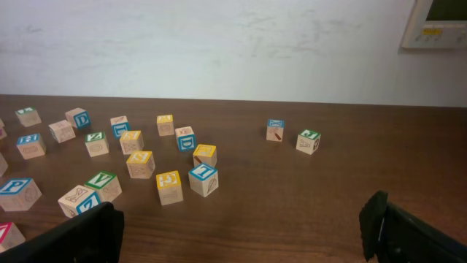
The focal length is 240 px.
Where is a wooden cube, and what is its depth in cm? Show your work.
Position in the image: (20, 192)
Edges: (19, 179), (21, 210)
Span in the image = sqrt((21 - 19)^2 + (210 - 179)^2) = 31 px
Real span: about 4.1 cm
Distance from the camera = focal length * real span / span in the image = 240 * 4.1 / 31 = 31.7 cm
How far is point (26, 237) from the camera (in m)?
0.280
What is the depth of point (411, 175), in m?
0.377
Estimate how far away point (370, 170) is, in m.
0.388
